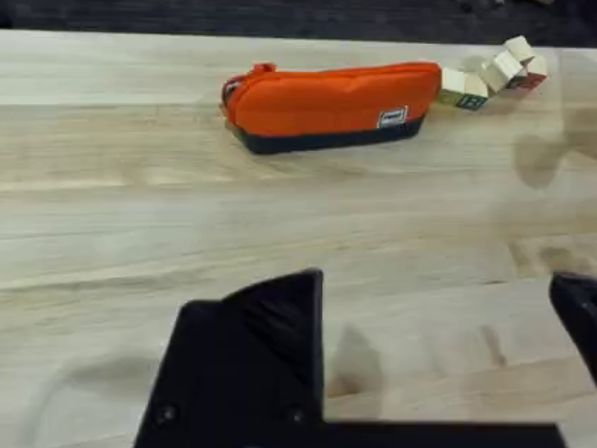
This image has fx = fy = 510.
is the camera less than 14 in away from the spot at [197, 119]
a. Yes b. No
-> b
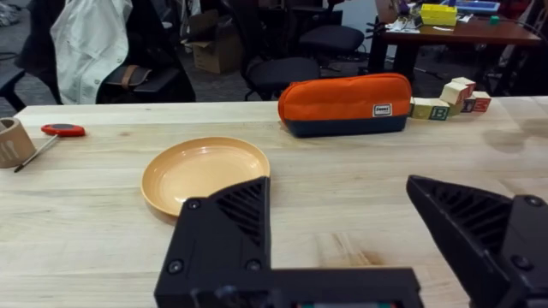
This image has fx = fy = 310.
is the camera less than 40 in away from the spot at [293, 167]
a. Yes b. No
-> a
